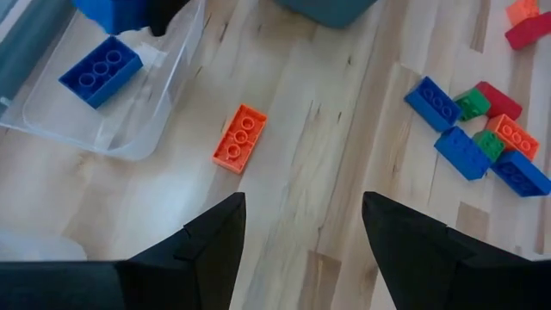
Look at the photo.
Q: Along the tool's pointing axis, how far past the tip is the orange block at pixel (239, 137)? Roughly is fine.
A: Roughly 18 centimetres
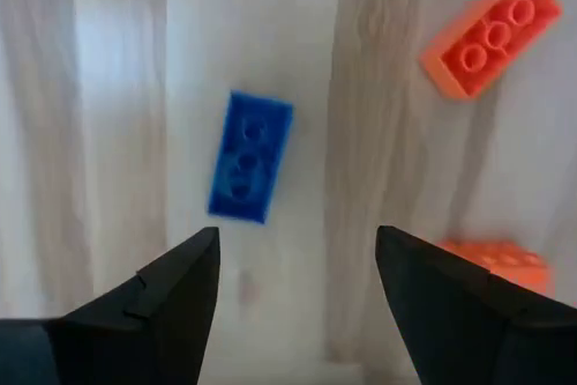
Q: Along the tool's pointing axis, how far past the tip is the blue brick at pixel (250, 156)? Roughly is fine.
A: Roughly 9 centimetres
